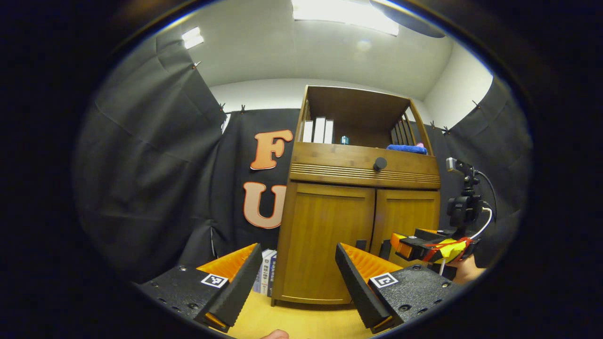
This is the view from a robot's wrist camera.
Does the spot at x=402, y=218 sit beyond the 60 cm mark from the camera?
nope
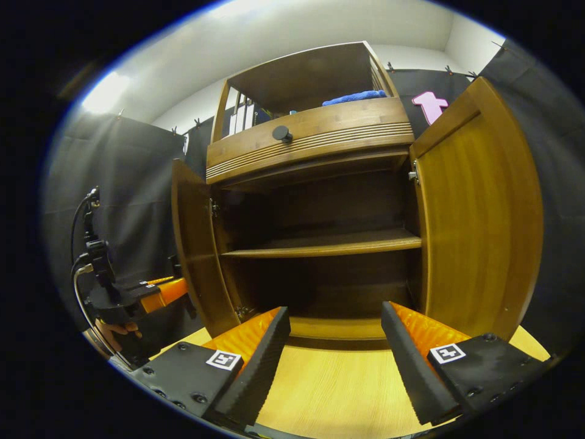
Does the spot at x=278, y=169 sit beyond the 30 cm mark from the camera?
yep
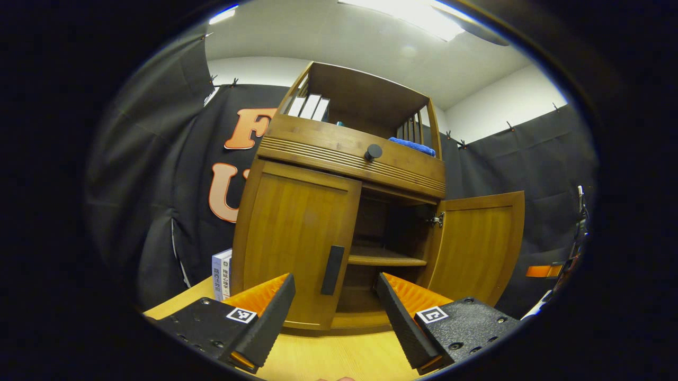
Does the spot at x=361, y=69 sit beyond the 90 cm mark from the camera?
yep
